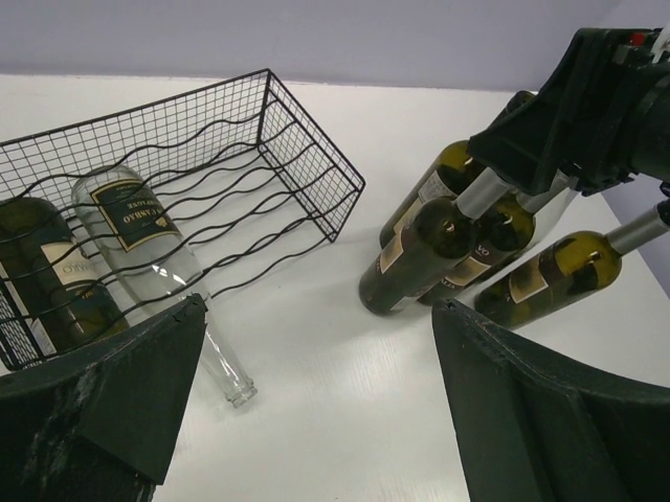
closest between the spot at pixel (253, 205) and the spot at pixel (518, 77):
The spot at pixel (253, 205)
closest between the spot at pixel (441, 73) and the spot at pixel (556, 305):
The spot at pixel (556, 305)
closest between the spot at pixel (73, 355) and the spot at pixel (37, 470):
The spot at pixel (37, 470)
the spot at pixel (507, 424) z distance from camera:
8.7 cm
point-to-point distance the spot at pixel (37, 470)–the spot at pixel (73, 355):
3.1 cm
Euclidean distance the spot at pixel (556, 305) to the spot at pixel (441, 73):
54.1 cm
